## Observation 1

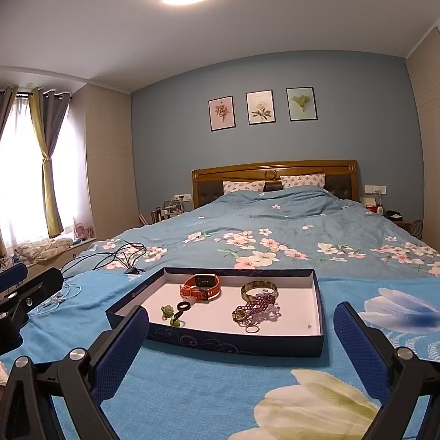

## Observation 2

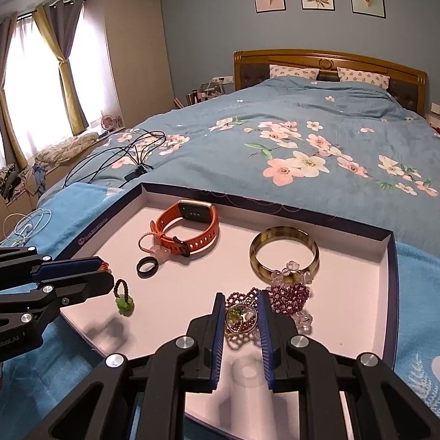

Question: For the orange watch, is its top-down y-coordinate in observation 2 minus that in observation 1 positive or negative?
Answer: negative

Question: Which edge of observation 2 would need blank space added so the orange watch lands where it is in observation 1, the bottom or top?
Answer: top

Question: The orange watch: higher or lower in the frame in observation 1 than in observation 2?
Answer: lower

